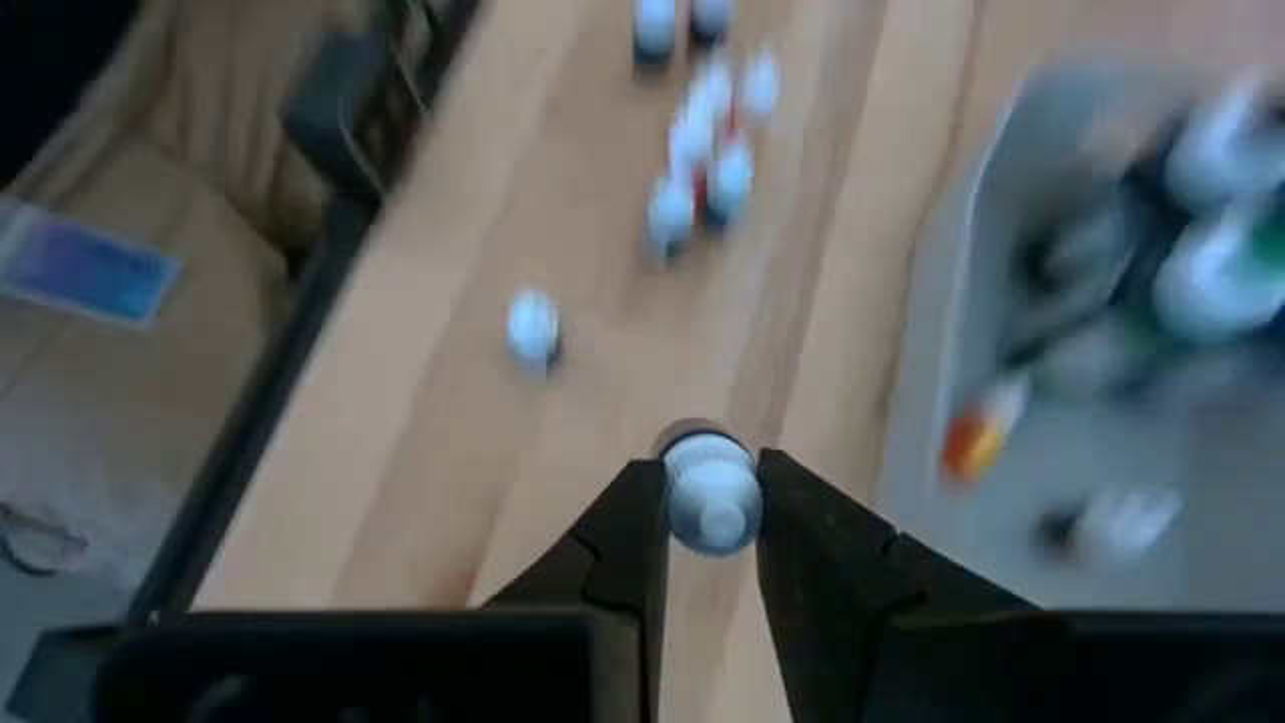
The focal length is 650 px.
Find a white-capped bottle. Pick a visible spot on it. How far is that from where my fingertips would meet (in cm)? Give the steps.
Where the fingertips would meet: pixel (708, 474), depth ≈ 10.9 cm
White-capped bottle: pixel (715, 495), depth ≈ 9.3 cm
Forward = object depth - fingertip depth = 9.3 - 10.9 = -1.6 cm
Right of the fingertips ≈ 0.0 cm
Down from the fingertips ≈ 0.0 cm
Distance = √(forward² + right² + down²) = √((-1.6)² + 0.0² + 0.0²) = 1.6 cm
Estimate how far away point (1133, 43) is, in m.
0.324
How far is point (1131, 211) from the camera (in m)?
0.218
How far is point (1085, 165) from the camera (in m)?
0.246
